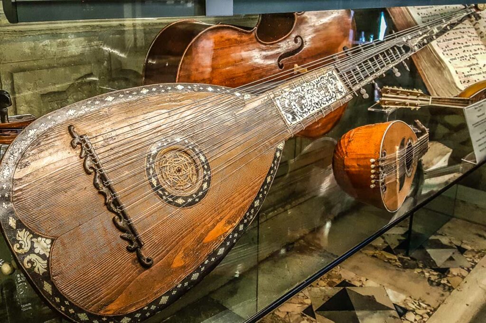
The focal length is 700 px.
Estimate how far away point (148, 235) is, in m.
1.134
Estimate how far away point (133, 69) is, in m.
1.212
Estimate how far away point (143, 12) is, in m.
1.192
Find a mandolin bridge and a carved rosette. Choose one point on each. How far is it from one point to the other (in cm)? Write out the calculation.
Mandolin bridge: pixel (109, 195), depth ~ 109.8 cm
Carved rosette: pixel (178, 171), depth ~ 117.5 cm
Offset across the image ~ 10.7 cm
Depth offset = 117.5 - 109.8 = 7.7 cm
Distance = sqrt(offset across the image**2 + depth offset**2) = sqrt(10.7**2 + 7.7**2) = 13.2 cm
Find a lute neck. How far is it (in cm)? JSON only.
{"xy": [349, 74], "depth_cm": 153.8}
